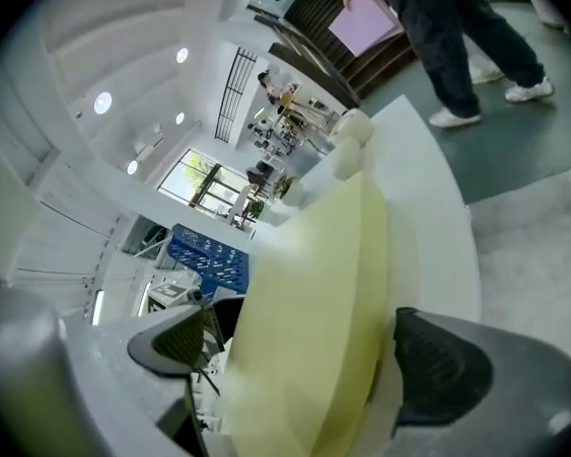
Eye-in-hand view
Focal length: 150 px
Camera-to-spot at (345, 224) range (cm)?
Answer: 12.5 cm
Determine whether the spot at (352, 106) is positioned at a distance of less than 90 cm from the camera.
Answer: no
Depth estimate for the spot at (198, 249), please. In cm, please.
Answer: 46.4 cm
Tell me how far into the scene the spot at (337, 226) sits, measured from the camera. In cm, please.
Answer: 13.1 cm
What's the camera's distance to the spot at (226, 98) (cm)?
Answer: 523.1 cm
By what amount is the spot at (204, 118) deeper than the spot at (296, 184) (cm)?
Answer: 594.4 cm
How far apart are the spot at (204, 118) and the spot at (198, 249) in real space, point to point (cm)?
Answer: 885.7 cm
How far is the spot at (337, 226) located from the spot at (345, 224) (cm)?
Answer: 0.8 cm
